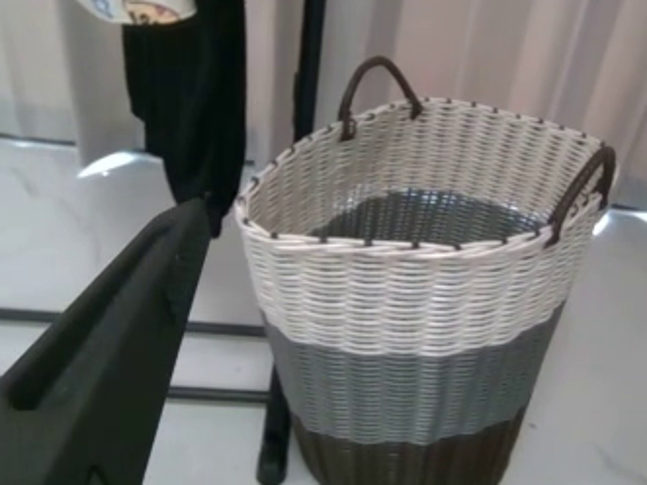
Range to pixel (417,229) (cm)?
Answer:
Around 99.7 cm
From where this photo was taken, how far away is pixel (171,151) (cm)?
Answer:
Around 75.1 cm
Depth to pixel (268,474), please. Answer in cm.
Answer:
Around 89.2 cm
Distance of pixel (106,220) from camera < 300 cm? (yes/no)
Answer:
Yes
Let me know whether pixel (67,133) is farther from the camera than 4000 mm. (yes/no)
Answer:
No
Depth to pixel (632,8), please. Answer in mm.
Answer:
Around 1218 mm
